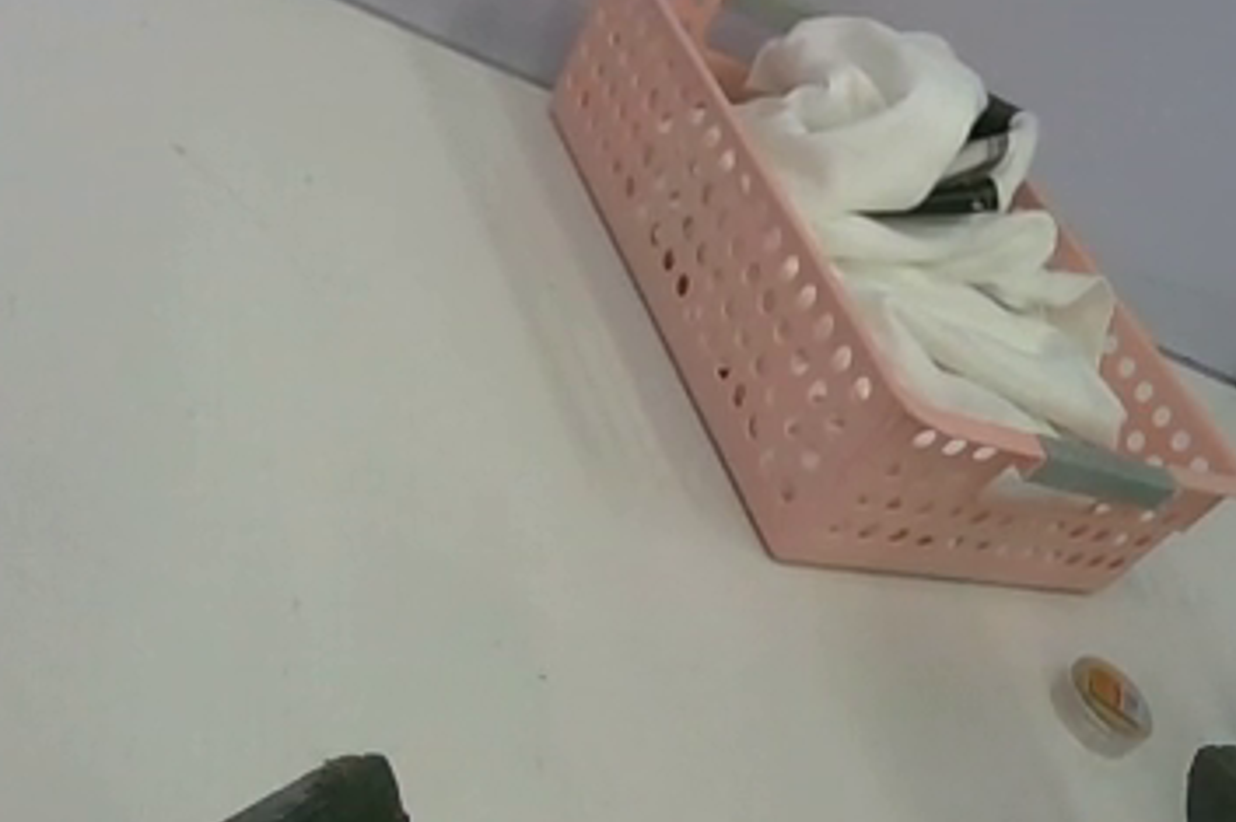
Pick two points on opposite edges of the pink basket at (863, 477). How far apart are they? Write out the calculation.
Physical size: about 31.9 cm
Edges: (553, 95), (1118, 576)
Apparent size = sqrt((1118 - 553)^2 + (576 - 95)^2) = 742 px
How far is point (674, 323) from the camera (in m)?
0.522
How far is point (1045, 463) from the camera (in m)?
0.458
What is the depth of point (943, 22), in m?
0.684
